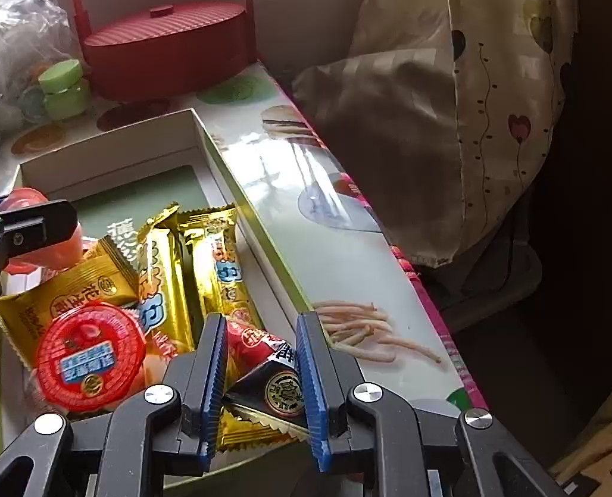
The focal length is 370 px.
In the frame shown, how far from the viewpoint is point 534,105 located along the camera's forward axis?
42.1cm

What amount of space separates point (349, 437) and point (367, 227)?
0.16 m

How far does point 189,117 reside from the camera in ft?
0.85

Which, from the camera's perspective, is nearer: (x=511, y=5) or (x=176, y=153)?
(x=176, y=153)

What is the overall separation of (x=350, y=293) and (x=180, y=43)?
31.4 centimetres

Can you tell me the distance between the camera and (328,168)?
26.2cm

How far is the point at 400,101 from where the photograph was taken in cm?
49.1

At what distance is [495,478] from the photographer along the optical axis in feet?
0.17

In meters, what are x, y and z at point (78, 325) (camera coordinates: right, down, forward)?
(-0.087, 0.031, 0.120)

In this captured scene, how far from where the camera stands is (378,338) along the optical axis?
6.64 inches

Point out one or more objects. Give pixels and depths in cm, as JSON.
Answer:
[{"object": "red-black triangular packet", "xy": [265, 378], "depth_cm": 10.4}, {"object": "red-lidded jelly cup", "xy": [90, 357], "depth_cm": 11.2}]

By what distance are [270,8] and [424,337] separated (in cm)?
57.9

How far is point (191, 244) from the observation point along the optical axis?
0.18 meters

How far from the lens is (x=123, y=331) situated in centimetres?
12.1

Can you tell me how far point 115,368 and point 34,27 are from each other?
444mm

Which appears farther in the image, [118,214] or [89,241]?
[118,214]

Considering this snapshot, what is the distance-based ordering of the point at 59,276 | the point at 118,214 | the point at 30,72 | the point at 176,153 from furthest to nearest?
1. the point at 30,72
2. the point at 176,153
3. the point at 118,214
4. the point at 59,276

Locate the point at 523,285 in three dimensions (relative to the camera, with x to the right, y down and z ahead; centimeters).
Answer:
(42.0, 7.6, 61.2)
